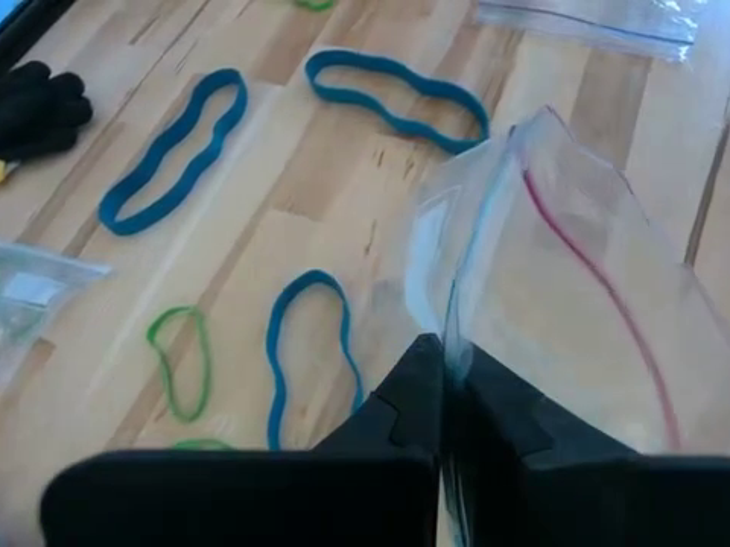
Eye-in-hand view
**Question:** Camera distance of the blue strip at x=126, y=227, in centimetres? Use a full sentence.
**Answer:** Measured from the camera, the blue strip at x=126, y=227 is 34.7 centimetres away.

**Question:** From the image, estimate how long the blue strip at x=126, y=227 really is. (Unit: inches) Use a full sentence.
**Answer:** Tip to tip, the blue strip at x=126, y=227 measures about 6.2 inches.

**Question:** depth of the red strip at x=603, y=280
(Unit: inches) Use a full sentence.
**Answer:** The distance between the lens and the red strip at x=603, y=280 is 11.3 inches.

